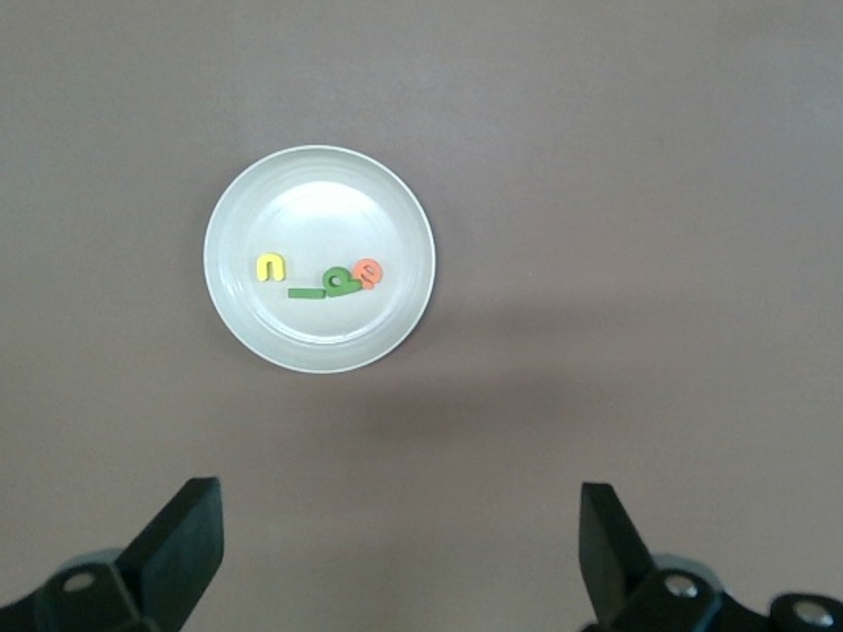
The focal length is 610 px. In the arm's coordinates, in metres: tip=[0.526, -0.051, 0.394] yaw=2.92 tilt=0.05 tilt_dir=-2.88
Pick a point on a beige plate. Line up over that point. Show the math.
Beige plate: at (317, 197)
Going straight down, the gripper lands at: (412, 300)
Offset right in the picture ≈ -0.082 m
Offset up in the picture ≈ 0.092 m
Picture right, in the arm's axes = (cos(yaw), sin(yaw)) = (cos(2.92), sin(2.92)) = (-0.976, 0.220)
Picture up, in the arm's axes = (-sin(yaw), cos(yaw)) = (-0.220, -0.976)
Move = offset right · picture right + offset up · picture up = -0.082 · (-0.976, 0.220) + 0.092 · (-0.220, -0.976) = (0.060, -0.108) m
Target = tip + move = (0.526, -0.051) + (0.060, -0.108) = (0.586, -0.159) m
Length of the move = √(0.060² + (-0.108)²) = 0.124 m
Already lined up (within 0.02 m)? 0.124 ≥ 0.02, so no
